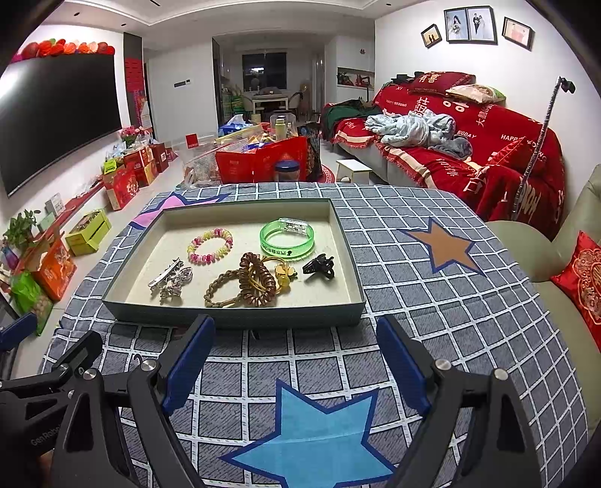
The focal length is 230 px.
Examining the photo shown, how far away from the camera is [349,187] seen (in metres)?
0.47

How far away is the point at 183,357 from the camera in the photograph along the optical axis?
76 millimetres

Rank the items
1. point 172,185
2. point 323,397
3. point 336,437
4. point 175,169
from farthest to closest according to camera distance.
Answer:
point 175,169 → point 172,185 → point 323,397 → point 336,437

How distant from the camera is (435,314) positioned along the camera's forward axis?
0.22 metres

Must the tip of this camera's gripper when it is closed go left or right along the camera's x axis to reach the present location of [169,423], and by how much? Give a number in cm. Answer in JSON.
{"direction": "left", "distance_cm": 3.7}

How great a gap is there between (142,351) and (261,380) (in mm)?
131

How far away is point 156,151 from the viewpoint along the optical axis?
222.5cm

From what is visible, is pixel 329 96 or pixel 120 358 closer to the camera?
pixel 120 358

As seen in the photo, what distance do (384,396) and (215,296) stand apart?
0.659 ft

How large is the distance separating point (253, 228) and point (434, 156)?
127.4cm

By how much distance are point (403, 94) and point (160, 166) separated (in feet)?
9.75

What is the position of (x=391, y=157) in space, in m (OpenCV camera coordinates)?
(0.647, -0.660, 1.338)

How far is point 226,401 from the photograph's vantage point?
16.2cm

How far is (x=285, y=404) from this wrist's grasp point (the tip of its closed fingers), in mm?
91

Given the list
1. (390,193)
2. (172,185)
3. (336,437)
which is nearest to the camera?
(336,437)

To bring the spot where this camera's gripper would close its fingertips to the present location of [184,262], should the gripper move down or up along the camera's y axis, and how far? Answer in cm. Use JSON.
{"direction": "up", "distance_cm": 2.9}

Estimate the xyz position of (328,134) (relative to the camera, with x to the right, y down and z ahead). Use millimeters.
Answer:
(412, -1467, 2488)

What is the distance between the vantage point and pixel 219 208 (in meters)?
0.36

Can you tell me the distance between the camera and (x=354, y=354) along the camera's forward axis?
19.6cm

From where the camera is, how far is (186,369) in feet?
0.25

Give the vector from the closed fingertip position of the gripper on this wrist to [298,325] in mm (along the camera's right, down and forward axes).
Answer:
(3, 29, 86)

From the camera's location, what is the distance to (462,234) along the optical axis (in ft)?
1.13

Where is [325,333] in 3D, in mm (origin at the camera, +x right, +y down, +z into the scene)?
(30, 75, 215)

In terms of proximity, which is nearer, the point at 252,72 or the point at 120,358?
the point at 120,358

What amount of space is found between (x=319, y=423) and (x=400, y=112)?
2692mm

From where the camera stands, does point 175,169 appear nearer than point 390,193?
No

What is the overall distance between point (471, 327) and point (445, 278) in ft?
0.27
